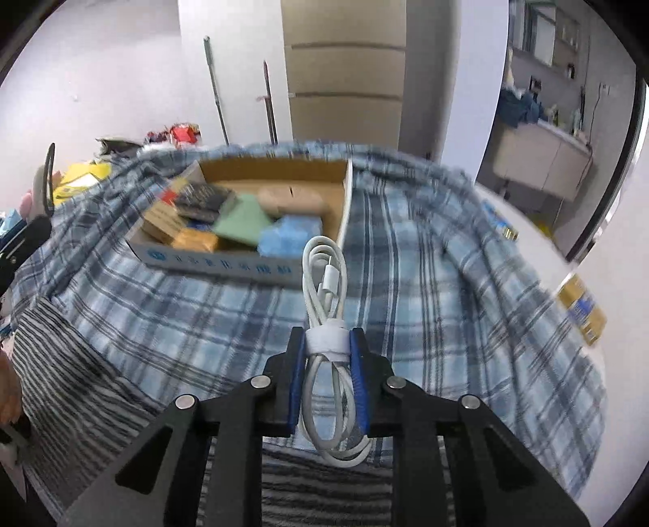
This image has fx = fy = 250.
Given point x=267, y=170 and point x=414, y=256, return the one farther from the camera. Point x=267, y=170.
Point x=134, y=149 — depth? Approx. 18.6 in.
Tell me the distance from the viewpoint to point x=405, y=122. Approx. 52.5 in.
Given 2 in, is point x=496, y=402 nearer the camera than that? No.
